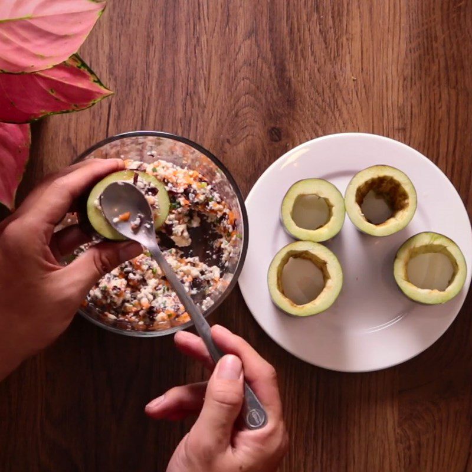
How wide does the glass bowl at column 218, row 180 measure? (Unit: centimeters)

~14.8 centimeters

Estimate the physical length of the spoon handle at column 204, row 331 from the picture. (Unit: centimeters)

~14.9 centimeters

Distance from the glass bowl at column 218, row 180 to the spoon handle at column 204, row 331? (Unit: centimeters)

~12.7 centimeters

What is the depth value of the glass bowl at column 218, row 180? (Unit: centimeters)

~69.1 centimeters

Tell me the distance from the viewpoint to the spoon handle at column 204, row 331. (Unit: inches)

~24.8 inches

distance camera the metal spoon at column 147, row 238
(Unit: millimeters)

~633 millimeters

